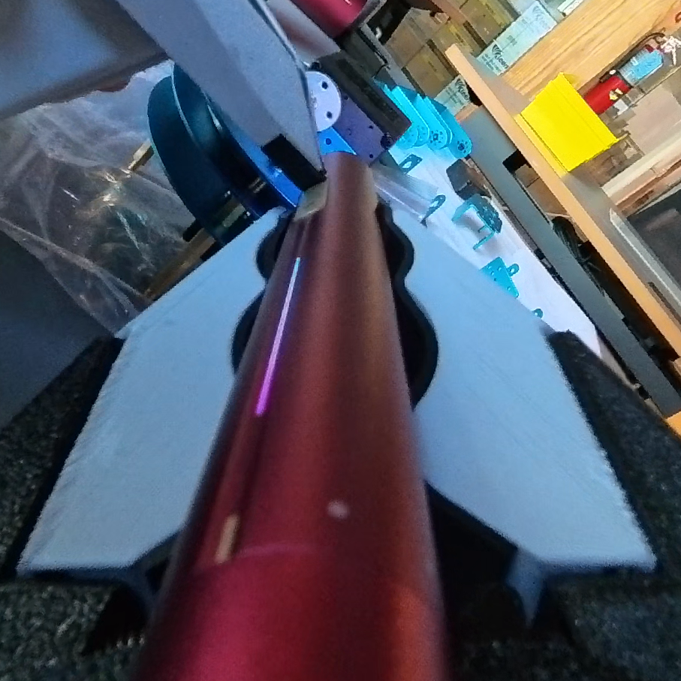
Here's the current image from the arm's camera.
How far do you reckon the screwdriver seen at x=308, y=569 is from point x=317, y=210?
3.2 inches

Measure the straight-line distance from point x=369, y=394 to point x=436, y=113.
24.8 inches

Say how far point x=317, y=401 is from point x=286, y=503.
0.6 inches

